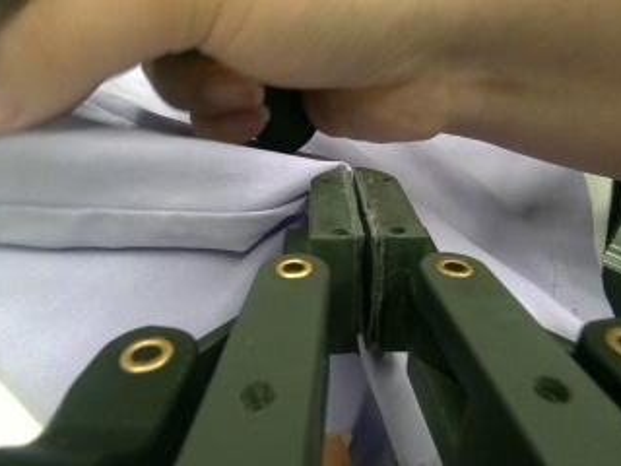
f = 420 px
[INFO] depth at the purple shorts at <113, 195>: 5 in
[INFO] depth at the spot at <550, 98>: 4 in
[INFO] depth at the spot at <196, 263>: 5 in
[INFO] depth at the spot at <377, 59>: 4 in
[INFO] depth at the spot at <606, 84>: 4 in
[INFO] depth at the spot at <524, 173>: 7 in
